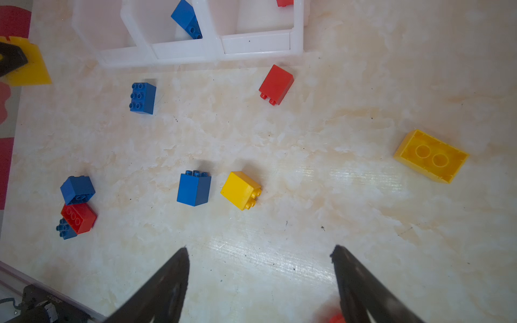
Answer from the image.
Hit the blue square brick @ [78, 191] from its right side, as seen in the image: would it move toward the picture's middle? no
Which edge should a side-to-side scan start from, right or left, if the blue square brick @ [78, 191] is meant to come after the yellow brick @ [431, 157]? right
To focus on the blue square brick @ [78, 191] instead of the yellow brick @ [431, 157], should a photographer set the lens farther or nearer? farther
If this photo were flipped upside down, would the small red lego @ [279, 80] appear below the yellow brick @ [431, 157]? yes
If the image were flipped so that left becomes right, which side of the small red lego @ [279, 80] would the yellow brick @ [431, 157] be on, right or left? left
